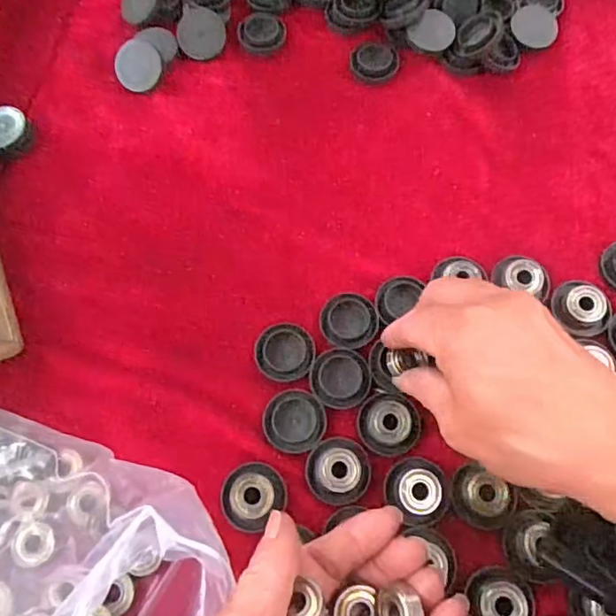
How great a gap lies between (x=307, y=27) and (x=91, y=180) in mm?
183

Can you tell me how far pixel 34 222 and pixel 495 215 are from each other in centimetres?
28.5

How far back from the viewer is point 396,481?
288 mm

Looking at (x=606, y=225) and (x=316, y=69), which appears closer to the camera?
(x=606, y=225)

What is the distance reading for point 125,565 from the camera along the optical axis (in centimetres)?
27.2

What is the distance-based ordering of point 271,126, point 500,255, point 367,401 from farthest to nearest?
point 271,126
point 500,255
point 367,401

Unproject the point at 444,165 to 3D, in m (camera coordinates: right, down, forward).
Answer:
(0.088, -0.092, 0.363)

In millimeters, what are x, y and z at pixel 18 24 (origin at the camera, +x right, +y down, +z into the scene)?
(-203, -198, 393)

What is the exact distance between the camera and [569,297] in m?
0.319

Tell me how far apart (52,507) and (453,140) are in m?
0.319

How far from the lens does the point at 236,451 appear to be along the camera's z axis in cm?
29.8

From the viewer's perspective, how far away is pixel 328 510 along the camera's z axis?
0.930ft

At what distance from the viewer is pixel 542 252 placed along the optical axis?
0.341 metres

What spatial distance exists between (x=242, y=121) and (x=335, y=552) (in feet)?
0.896

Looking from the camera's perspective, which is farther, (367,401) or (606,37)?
(606,37)

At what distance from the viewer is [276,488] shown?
29.0cm

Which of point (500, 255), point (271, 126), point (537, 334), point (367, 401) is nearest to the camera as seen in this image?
point (537, 334)

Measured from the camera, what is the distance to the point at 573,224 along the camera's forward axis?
34.9 cm

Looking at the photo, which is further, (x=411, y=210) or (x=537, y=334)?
(x=411, y=210)

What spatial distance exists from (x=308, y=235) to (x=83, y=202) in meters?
0.143

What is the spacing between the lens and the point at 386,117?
375 mm

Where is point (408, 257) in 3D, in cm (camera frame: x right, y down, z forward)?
(6.1, -3.0, 34.0)

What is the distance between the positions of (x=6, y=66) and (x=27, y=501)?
0.936 ft
